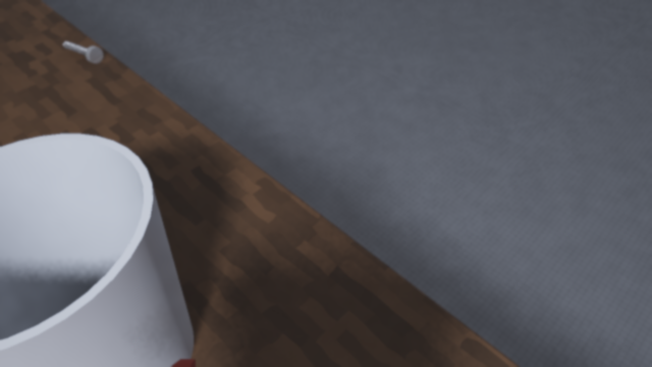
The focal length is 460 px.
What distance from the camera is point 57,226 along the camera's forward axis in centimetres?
20.4

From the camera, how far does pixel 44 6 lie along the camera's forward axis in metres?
0.49

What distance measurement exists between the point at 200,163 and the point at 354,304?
15.0cm

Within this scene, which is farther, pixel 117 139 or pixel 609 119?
pixel 609 119

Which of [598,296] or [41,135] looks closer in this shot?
[41,135]

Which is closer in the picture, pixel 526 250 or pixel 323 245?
pixel 323 245

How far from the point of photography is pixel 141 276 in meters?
0.15

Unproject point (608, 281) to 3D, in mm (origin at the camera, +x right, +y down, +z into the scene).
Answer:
(704, 245, 1141)

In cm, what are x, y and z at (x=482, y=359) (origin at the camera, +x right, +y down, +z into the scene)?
(7.6, 8.5, 22.2)

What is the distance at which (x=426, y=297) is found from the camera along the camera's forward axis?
0.24 m

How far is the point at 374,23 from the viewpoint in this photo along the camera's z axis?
2.02 m

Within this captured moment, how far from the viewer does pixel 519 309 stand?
110.3cm

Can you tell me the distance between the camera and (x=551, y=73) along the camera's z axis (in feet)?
5.65

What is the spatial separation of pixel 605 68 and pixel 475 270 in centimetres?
108.8

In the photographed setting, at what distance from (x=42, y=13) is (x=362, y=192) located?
3.284 feet

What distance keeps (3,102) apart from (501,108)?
151.9cm

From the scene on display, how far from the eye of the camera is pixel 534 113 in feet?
5.17
